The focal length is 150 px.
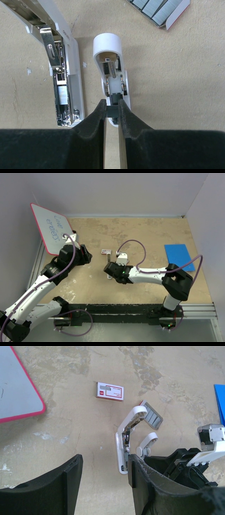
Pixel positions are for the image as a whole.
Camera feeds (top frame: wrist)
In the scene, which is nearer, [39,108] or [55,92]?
[55,92]

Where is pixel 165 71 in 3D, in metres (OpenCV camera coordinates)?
(0.061, -0.015, 0.175)

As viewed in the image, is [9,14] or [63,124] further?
[9,14]

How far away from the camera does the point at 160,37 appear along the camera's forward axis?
0.171 m

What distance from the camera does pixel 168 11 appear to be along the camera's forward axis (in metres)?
0.161

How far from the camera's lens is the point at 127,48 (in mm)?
176

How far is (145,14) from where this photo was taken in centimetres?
16.4

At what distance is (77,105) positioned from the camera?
0.576 feet

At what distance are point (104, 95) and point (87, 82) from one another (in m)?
0.026

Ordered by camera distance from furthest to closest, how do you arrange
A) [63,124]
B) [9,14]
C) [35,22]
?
[9,14]
[63,124]
[35,22]

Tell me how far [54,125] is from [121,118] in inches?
5.19

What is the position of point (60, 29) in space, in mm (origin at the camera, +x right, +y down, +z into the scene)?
(-45, -47, 131)

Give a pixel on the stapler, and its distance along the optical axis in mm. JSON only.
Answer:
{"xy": [67, 84], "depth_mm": 158}

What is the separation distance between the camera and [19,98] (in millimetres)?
195

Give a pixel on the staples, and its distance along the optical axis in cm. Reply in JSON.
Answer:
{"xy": [154, 7], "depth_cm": 16.2}

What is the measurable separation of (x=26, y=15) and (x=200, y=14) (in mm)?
170

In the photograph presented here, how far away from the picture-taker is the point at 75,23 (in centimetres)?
17.8

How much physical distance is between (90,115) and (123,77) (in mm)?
65

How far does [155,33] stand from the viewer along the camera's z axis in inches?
6.73
